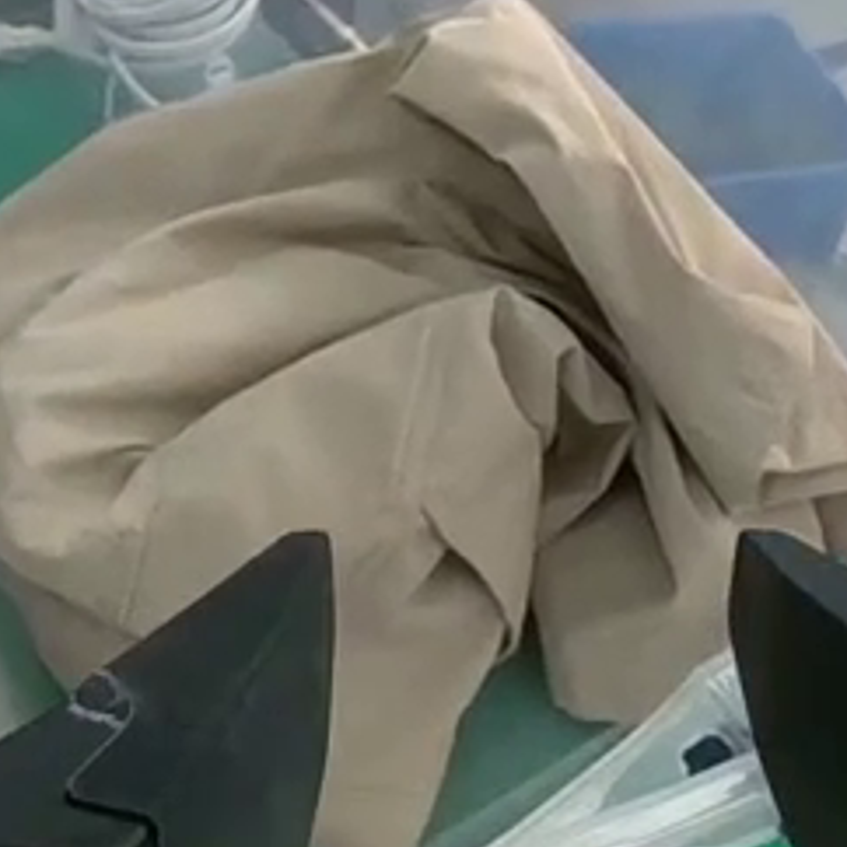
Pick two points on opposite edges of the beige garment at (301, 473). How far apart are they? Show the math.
Actual size ≈ 26.2 cm
Opposite edges: (46, 657), (700, 187)
Size in the image = sqrt((700 - 46)^2 + (657 - 187)^2) = 805 px
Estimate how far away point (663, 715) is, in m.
0.168
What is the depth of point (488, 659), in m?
0.367
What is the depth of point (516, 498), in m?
0.352
